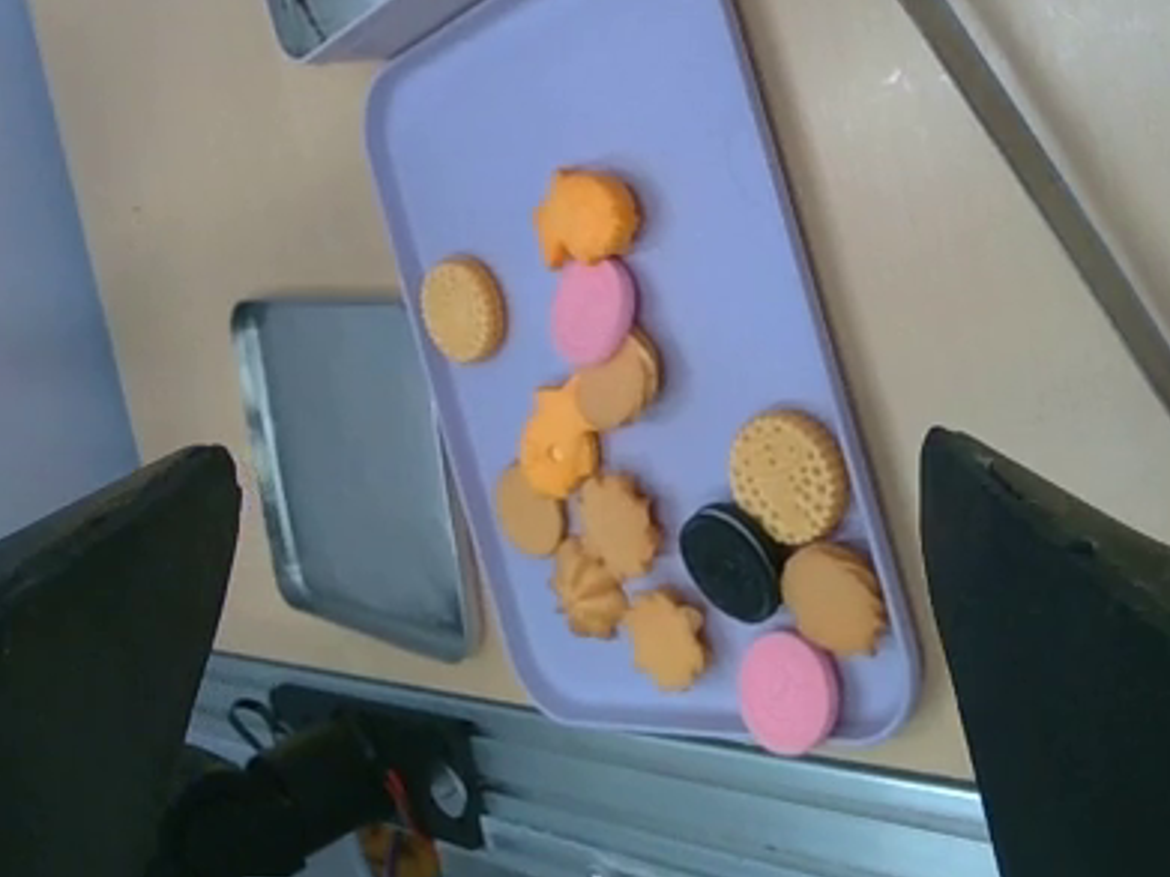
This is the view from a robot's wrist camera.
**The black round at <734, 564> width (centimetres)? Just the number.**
4.6

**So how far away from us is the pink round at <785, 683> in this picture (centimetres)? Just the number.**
43.4

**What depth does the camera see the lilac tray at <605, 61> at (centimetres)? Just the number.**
45.8

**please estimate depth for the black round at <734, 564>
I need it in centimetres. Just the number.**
43.6

